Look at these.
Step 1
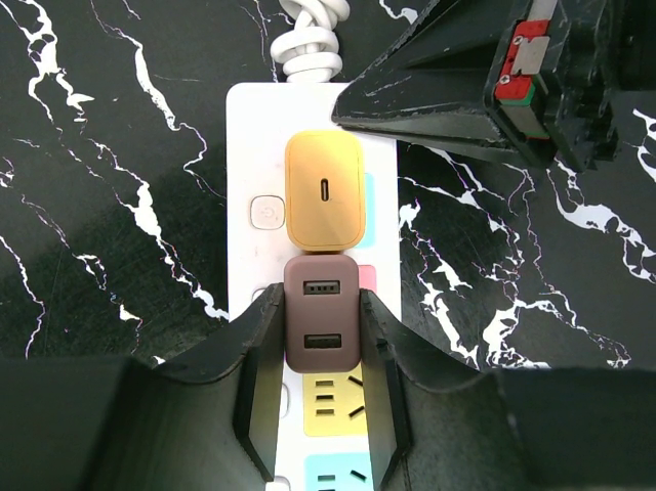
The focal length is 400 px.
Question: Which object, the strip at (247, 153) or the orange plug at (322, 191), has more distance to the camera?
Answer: the strip

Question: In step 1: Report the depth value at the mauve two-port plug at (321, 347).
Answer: around 134 mm

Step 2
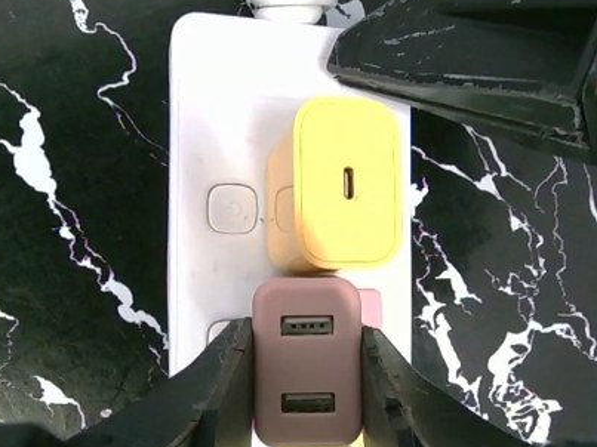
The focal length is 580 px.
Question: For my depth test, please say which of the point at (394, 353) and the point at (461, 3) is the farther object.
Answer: the point at (461, 3)

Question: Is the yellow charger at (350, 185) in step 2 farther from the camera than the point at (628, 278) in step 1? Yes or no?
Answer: no

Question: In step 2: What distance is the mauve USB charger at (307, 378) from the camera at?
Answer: around 130 mm

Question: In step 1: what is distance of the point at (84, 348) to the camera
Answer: around 202 mm

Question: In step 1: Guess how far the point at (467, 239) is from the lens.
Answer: around 214 mm

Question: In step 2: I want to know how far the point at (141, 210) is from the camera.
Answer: around 204 mm

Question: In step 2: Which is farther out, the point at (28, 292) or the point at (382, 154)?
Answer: the point at (28, 292)

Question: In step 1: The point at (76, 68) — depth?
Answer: around 208 mm

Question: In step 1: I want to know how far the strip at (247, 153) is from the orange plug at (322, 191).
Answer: around 58 mm

